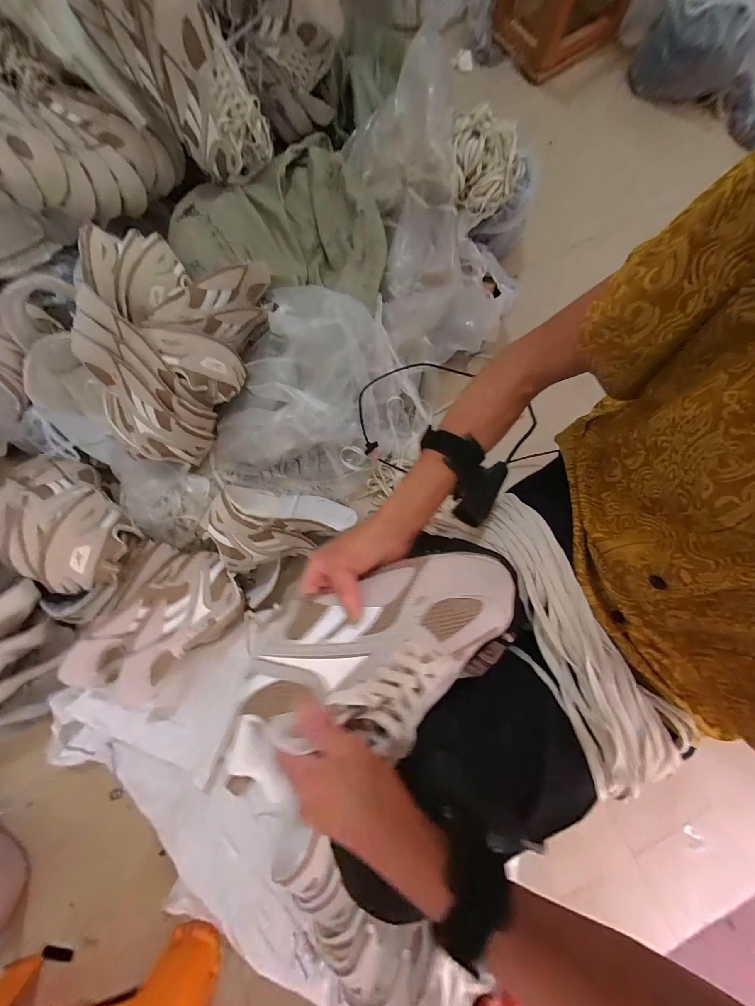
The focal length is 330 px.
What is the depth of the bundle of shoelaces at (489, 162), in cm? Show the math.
Edge pixels: (484, 103), (491, 216)
True size: about 21.5 cm
Size in the image = sqrt((491 - 484)^2 + (216 - 103)^2) = 113 px
Depth = focal length * true size / size in the image = 330 * 21.5 / 113 = 62.8 cm
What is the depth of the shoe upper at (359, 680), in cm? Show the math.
Edge pixels: (235, 720), (514, 618)
True size: about 24.4 cm
Size in the image = sqrt((514 - 235)^2 + (720 - 618)^2) = 297 px
Depth = focal length * true size / size in the image = 330 * 24.4 / 297 = 27.1 cm
